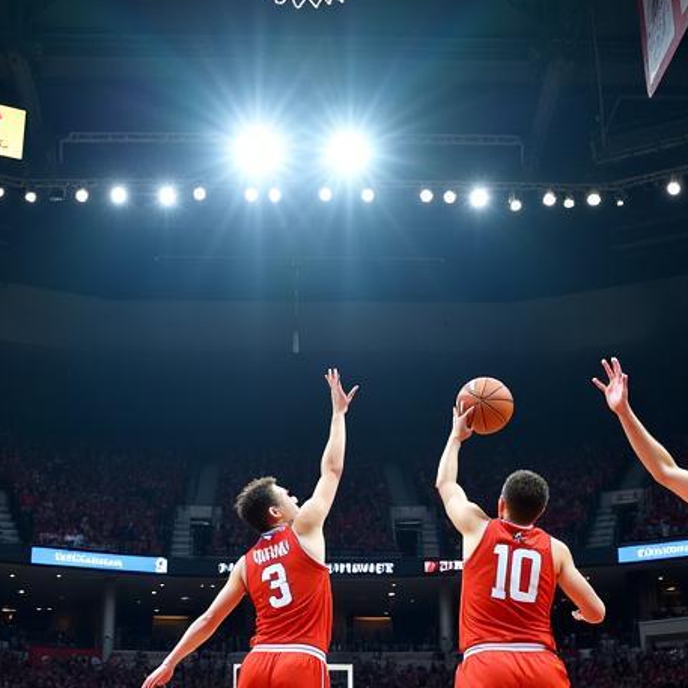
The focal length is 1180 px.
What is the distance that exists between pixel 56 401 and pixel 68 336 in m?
2.73

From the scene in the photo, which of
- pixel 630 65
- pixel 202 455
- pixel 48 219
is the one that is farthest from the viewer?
pixel 202 455

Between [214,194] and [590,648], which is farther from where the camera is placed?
[590,648]

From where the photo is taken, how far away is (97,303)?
34.5 metres

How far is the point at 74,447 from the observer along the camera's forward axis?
35.1 meters

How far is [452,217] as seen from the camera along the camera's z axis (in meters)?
30.2

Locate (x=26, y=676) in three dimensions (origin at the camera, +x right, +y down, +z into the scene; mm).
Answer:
(-7806, 8171, 28368)

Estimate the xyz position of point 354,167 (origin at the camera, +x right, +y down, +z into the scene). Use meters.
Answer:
(0.21, -3.41, 23.73)

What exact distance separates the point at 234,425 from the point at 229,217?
841cm

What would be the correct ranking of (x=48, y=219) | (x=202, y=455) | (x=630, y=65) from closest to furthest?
(x=630, y=65) → (x=48, y=219) → (x=202, y=455)

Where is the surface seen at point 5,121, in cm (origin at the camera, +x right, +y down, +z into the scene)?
(-626, -407, 2249)

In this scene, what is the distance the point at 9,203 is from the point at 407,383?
1289cm

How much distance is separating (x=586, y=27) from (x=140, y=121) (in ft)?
30.1

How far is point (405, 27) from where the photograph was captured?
2109 centimetres

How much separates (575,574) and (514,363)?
2951 cm

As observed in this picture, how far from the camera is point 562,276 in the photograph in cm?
3327

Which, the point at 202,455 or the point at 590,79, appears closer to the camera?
the point at 590,79

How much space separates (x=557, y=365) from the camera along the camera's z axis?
34535 mm

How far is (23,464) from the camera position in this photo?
3371cm

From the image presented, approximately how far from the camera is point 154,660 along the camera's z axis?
3072cm

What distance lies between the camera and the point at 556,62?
69.5 ft

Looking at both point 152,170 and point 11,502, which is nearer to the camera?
point 152,170

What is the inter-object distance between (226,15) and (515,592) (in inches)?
688
